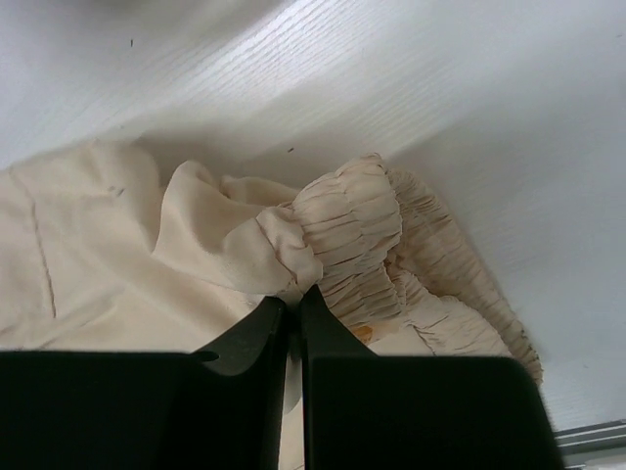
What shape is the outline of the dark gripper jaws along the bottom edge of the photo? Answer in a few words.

Blocky, with tapered tips

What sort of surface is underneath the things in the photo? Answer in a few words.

A pale, smooth flat surface

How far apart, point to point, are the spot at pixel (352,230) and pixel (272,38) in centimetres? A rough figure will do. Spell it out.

thirteen centimetres

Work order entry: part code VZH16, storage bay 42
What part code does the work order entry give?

VZH16

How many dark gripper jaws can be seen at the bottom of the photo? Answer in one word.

Two

